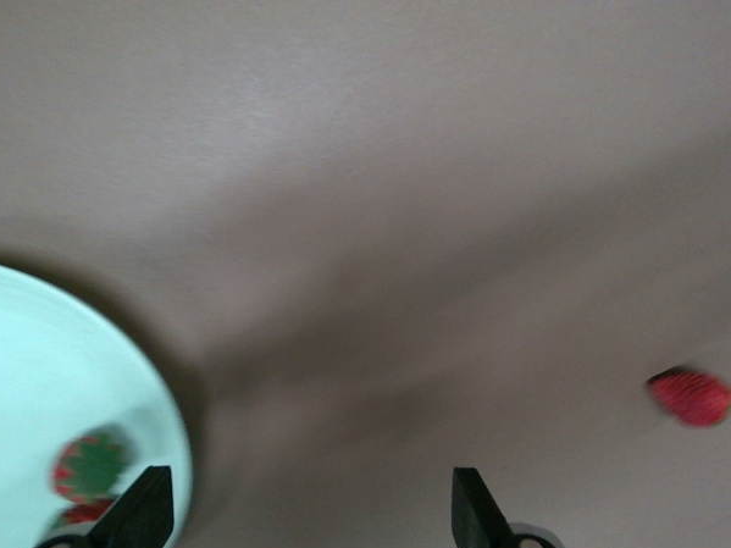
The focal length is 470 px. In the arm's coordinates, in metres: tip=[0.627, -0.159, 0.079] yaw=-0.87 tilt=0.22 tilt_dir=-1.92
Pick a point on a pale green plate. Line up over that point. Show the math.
Pale green plate: pixel (11, 391)
Spot straight below the gripper: (305, 372)
Gap right in the picture ≈ -0.142 m
Gap up in the picture ≈ 0.002 m
Picture right, in the arm's axes = (cos(yaw), sin(yaw)) = (cos(-0.87), sin(-0.87)) = (0.645, -0.764)
Picture up, in the arm's axes = (-sin(yaw), cos(yaw)) = (0.764, 0.645)
Move = gap right × picture right + gap up × picture up = -0.142 × (0.645, -0.764) + 0.002 × (0.764, 0.645) = (-0.090, 0.110) m
Goal = tip + move = (0.627, -0.159) + (-0.090, 0.110) = (0.537, -0.049) m
Distance to move = √((-0.090)² + 0.110²) = 0.142 m
Lined up already (within 0.02 m)? 0.142 ≥ 0.02, so no
